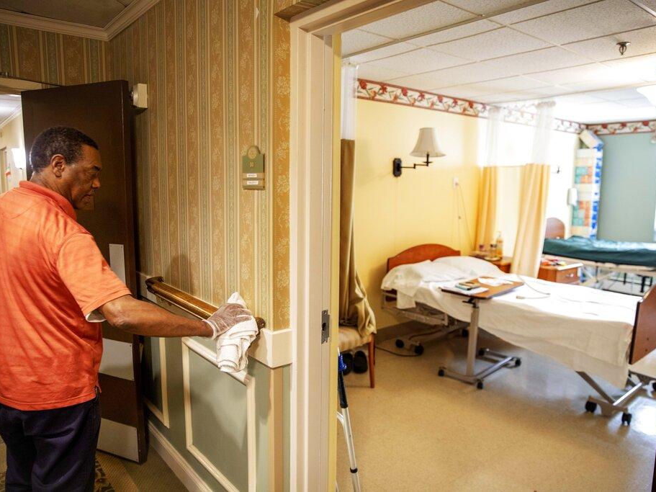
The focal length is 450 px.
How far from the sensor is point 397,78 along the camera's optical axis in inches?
157

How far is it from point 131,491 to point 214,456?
1.81ft

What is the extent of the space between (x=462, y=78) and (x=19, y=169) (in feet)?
11.5

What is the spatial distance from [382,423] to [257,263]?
6.00 feet

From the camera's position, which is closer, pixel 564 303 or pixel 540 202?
pixel 564 303

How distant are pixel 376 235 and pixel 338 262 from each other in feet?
8.55

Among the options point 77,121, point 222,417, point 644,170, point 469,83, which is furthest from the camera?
point 644,170

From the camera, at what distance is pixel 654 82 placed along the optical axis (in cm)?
420

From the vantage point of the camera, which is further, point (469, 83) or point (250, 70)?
point (469, 83)

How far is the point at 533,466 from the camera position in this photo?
252cm

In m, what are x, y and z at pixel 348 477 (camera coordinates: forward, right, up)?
(2.40, 0.11, -1.23)

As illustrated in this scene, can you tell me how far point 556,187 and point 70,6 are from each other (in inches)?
250

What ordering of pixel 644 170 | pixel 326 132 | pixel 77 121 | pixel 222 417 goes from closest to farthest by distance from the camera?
pixel 326 132, pixel 222 417, pixel 77 121, pixel 644 170

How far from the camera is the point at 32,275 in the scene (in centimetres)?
135

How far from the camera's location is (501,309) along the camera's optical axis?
3.38 meters

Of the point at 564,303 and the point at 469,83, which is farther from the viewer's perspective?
the point at 469,83

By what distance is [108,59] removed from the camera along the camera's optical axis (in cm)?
280

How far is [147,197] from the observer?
2520mm

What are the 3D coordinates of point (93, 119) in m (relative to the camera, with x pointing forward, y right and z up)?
(2.35, -1.23, 0.66)

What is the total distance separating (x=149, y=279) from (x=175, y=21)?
1269mm

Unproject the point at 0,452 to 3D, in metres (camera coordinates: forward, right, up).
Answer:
(2.51, -1.85, -1.16)

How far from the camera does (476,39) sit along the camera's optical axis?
115 inches

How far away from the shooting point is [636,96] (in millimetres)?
4779
